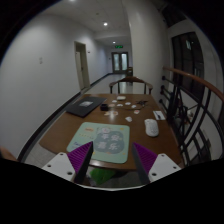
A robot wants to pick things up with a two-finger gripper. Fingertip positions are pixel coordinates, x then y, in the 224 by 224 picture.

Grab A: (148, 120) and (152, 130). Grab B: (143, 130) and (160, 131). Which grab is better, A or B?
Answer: B

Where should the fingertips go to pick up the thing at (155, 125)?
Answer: [[143, 126], [159, 129]]

